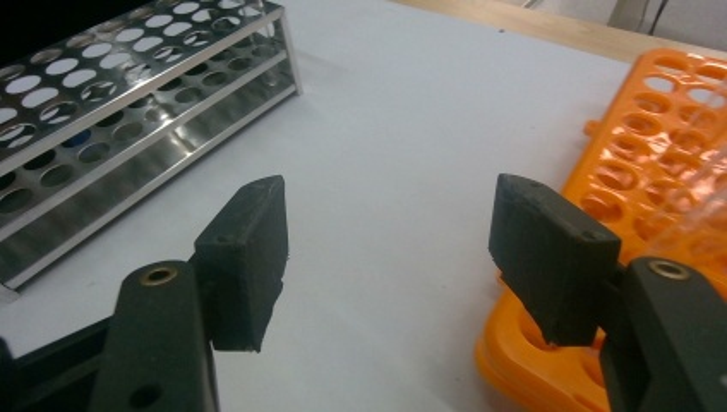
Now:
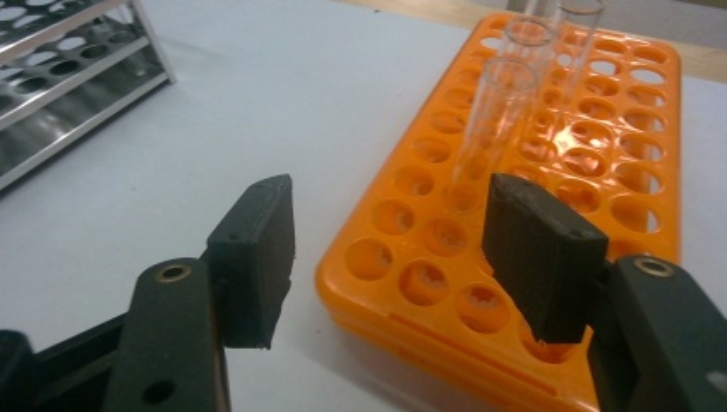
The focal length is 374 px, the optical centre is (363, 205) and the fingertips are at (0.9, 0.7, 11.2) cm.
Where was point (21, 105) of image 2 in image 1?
[182, 113]
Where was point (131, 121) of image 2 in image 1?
[261, 130]
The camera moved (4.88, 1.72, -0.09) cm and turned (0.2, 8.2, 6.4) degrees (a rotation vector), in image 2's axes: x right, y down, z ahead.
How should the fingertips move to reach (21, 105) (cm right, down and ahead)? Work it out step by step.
In image 1: (182, 113)
Lens distortion: small
With the camera's turn undone = (182, 113) rotated by (-0.2, -8.2, -6.4) degrees = (100, 132)
Shift in x = 100 - 21 = 79 px
Pixels from centre = 100 - 363 = -263 px
Depth = (focal length * move right - pixels from centre * move ahead) / shift = (374 * 4.88 - (-263) * (-0.09)) / 79 = (1825.12 - 23.67) / 79 = 1801.45 / 79 = 22.8 cm
Right of the camera: about -21.0 cm
Down from the camera: about -6.2 cm
Offset = (right, down, depth) - fingertips = (-21.0, -6.2, 22.8) - (0.9, 0.7, 11.2) = (-21.9, -6.9, 11.6) cm
Between the fingers? no
